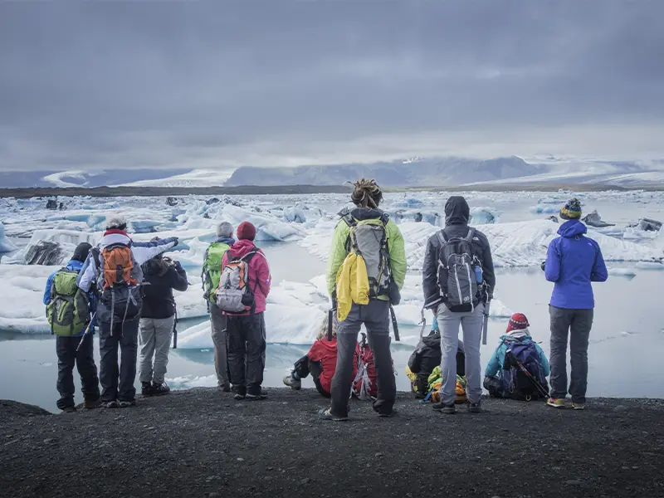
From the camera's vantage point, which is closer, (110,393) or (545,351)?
(110,393)

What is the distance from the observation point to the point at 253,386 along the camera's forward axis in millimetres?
4750

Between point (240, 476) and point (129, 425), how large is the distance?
4.28 feet

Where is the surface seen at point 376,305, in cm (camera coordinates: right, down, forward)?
(28, 35, 376)

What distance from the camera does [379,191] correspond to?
3.91 m

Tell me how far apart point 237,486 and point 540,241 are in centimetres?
1755

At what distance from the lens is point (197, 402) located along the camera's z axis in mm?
4746

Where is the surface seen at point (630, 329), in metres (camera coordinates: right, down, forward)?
(4.82, 1.31, 9.73)

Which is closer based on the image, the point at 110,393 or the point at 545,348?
the point at 110,393

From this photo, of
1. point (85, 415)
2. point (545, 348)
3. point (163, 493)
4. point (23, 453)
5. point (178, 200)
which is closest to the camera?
point (163, 493)

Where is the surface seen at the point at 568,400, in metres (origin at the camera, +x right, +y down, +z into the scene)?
(1.84, 1.18, 4.69)

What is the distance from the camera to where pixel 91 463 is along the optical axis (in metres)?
3.13

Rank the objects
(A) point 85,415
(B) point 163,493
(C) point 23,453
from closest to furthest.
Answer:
(B) point 163,493 < (C) point 23,453 < (A) point 85,415

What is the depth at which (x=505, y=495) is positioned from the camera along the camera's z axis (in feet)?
8.76

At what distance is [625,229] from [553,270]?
23126mm

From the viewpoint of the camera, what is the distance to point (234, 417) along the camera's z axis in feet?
13.6

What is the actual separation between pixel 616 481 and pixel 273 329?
6678 mm

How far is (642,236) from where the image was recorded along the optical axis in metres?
23.2

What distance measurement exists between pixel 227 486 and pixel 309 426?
103cm

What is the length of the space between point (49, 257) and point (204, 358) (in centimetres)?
968

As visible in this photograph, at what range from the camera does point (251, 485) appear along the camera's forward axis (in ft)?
9.29

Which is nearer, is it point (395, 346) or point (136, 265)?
point (136, 265)

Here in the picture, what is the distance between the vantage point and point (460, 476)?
288cm
